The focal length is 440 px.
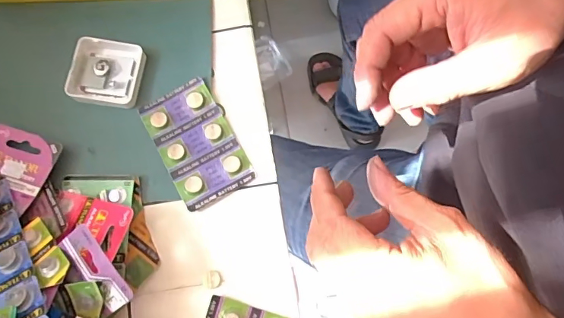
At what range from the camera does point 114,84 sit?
307mm

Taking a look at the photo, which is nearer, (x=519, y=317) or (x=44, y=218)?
(x=519, y=317)

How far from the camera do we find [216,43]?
320 millimetres

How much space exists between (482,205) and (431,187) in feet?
0.33

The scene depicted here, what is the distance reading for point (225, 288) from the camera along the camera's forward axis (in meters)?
0.28

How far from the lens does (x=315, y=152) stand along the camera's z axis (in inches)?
21.04

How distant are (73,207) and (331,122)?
820 millimetres

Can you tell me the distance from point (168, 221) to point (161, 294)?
0.149 ft

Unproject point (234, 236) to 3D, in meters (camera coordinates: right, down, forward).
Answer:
(-0.031, 0.051, 0.285)

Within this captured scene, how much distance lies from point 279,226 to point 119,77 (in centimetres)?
15.3

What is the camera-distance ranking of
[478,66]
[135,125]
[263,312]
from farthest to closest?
[135,125] → [263,312] → [478,66]

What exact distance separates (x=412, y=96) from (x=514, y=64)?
53mm

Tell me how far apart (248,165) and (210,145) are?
29 mm

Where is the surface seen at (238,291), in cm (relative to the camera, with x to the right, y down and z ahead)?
(-2.7, 8.3, 27.5)

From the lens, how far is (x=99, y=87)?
1.005 ft

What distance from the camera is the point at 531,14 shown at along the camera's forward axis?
0.23m

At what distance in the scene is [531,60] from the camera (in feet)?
0.75

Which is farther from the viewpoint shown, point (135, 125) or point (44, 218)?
point (135, 125)

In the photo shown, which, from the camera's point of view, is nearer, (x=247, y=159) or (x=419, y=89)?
(x=419, y=89)

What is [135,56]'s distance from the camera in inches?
12.30

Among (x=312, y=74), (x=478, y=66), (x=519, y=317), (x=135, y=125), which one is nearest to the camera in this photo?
(x=519, y=317)

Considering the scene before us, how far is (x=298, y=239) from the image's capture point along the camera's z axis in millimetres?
490

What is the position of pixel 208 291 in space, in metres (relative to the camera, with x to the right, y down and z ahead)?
(-0.046, 0.083, 0.275)
